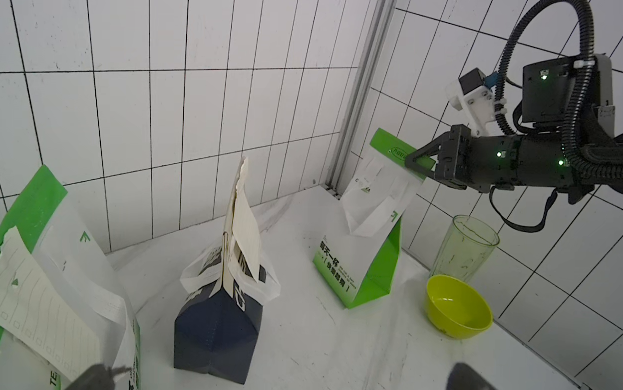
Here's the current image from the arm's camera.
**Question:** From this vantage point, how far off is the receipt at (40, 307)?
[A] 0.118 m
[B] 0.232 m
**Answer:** B

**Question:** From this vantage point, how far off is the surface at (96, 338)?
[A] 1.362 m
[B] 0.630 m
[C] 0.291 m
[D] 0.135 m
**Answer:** C

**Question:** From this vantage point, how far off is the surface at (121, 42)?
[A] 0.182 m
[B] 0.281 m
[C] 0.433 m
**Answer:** C

